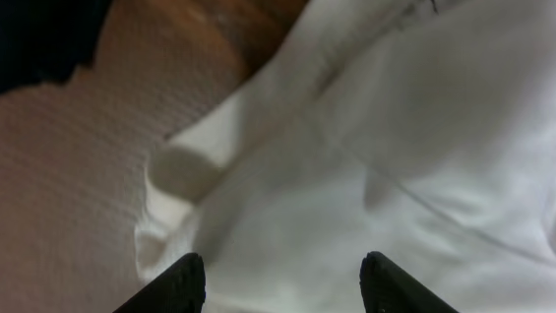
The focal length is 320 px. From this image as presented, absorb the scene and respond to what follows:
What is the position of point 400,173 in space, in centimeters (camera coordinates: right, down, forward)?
(4.4, 0.6, 11.5)

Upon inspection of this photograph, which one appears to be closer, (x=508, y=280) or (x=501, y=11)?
(x=501, y=11)

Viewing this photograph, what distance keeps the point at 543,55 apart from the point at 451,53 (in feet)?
0.101

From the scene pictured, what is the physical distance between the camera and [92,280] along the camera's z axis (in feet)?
0.456

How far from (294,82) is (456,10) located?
58 millimetres

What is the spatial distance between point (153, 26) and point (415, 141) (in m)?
0.100

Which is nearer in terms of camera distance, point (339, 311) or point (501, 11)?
point (501, 11)

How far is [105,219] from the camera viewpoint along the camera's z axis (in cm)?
13.1

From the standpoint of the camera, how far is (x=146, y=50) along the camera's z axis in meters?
0.112

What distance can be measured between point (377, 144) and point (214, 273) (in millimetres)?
79

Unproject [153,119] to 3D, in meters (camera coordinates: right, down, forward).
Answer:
(-0.046, -0.014, 0.119)

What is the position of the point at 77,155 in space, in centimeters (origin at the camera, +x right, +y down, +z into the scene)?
(-7.7, -0.1, 12.3)

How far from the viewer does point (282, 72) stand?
0.110 meters

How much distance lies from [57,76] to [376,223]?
0.393 ft

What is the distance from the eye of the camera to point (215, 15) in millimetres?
109

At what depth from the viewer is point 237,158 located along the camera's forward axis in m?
0.119

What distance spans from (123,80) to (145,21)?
0.073ft

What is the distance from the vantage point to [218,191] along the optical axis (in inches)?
4.69

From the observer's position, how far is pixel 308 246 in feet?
0.402

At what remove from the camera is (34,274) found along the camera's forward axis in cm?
13.8
